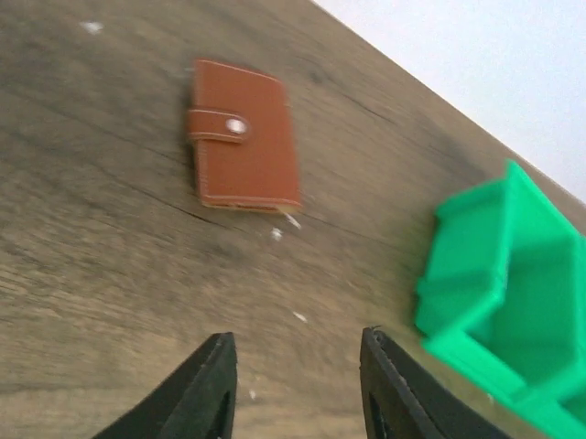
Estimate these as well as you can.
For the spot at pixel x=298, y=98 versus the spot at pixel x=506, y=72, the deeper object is the spot at pixel x=506, y=72.
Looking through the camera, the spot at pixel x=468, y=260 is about 29.1 cm away.
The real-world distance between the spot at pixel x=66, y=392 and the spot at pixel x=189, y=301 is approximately 7.3 cm.
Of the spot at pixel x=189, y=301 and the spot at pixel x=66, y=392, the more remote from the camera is the spot at pixel x=189, y=301.
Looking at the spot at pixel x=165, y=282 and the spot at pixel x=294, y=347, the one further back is the spot at pixel x=294, y=347.
